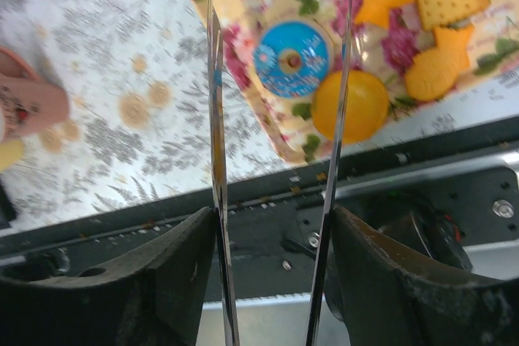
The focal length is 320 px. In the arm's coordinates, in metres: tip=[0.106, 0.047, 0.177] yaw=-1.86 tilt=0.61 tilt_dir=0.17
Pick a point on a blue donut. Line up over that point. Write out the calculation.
Blue donut: at (294, 35)
Going straight down, the gripper lands at: (327, 136)
Gap right in the picture ≈ -0.025 m
Gap up in the picture ≈ 0.088 m
Picture right, in the arm's axes = (cos(yaw), sin(yaw)) = (cos(-1.86), sin(-1.86)) = (-0.285, -0.958)
Picture up, in the arm's axes = (-sin(yaw), cos(yaw)) = (0.958, -0.285)
Move = gap right × picture right + gap up × picture up = -0.025 × (-0.285, -0.958) + 0.088 × (0.958, -0.285) = (0.091, -0.001) m
Goal = tip + move = (0.106, 0.047) + (0.091, -0.001) = (0.197, 0.046) m
Distance to move = √(0.091² + (-0.001)²) = 0.091 m
Already lined up (within 0.02 m)? 0.091 ≥ 0.02, so no
